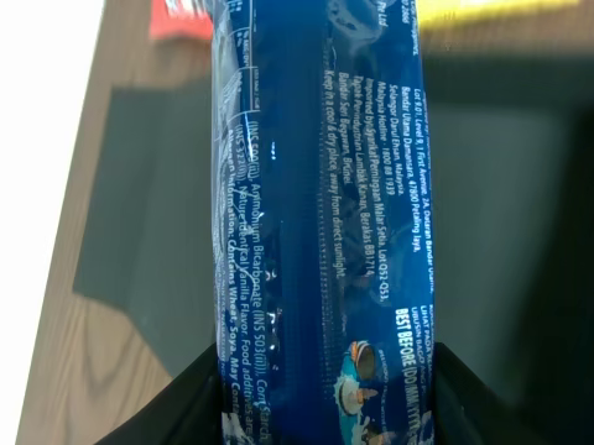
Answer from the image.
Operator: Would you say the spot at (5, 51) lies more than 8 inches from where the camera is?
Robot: yes
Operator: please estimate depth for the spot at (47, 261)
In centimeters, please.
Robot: 42.6 centimeters
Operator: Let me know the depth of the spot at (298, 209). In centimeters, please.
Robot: 7.2 centimeters
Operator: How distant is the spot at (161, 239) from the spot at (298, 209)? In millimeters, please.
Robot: 298 millimeters
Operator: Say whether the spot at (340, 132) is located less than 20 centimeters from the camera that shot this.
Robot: yes
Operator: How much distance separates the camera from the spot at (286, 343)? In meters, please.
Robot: 0.070 meters
